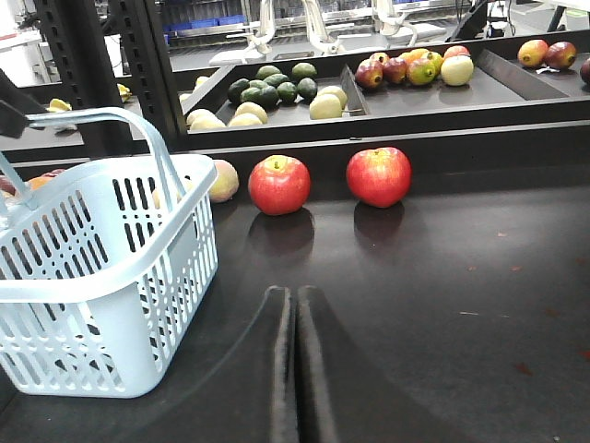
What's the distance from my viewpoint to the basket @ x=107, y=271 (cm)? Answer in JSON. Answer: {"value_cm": 34.5}
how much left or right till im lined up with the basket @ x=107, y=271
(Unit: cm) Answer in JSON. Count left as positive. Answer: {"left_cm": 13.6}
